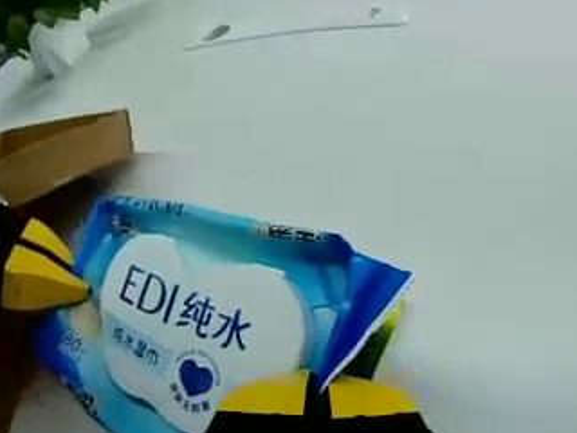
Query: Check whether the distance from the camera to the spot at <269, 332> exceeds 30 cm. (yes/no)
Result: no
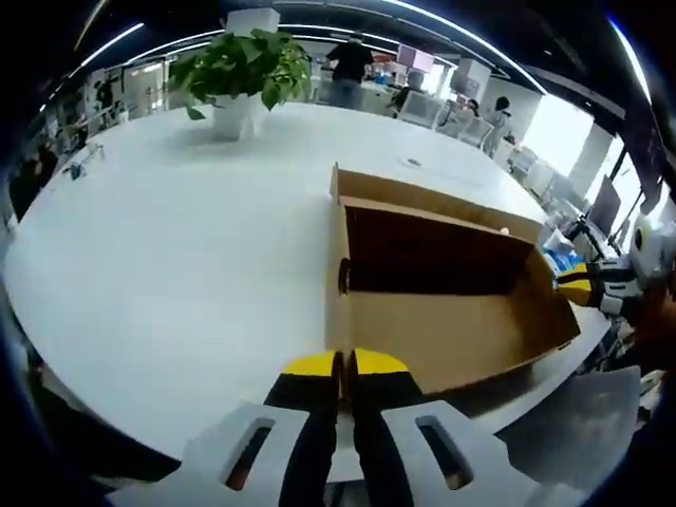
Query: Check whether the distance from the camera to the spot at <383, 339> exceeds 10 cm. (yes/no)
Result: yes
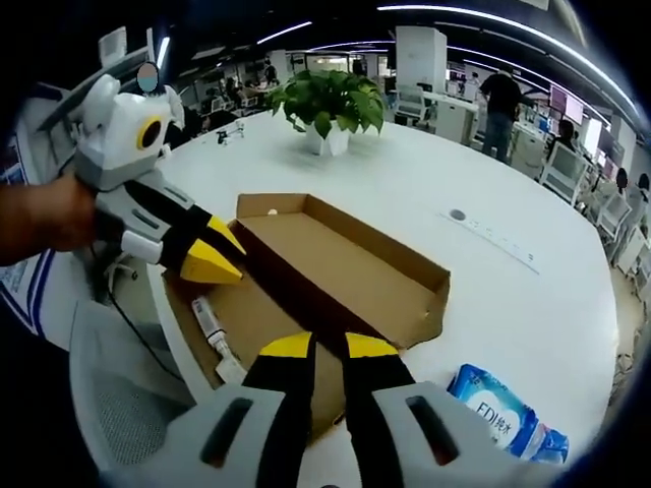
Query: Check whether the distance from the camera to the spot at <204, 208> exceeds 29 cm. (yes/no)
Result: yes
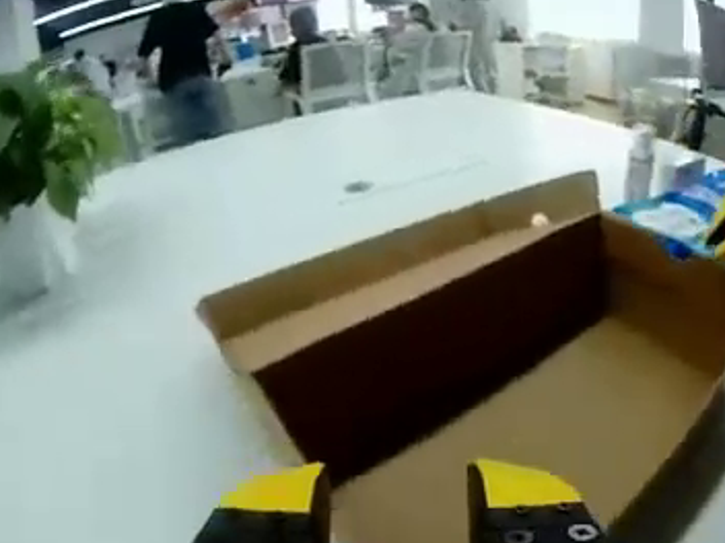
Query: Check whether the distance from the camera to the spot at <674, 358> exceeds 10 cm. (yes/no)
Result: yes
